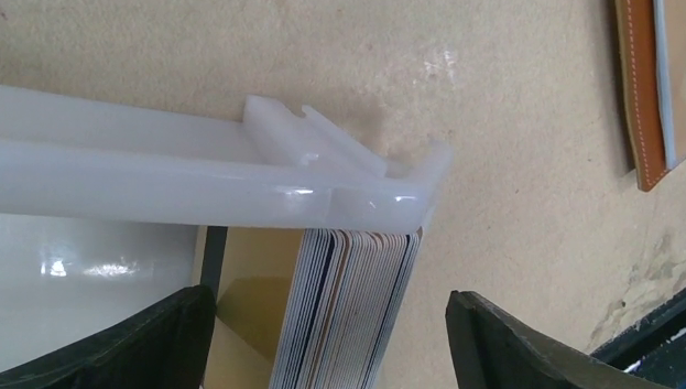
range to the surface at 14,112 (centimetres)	11.3
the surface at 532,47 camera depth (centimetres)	18.2
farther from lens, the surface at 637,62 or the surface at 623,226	surface at 623,226
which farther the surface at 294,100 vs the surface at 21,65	surface at 294,100
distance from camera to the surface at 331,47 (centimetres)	15.6
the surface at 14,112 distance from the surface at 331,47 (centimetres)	8.9
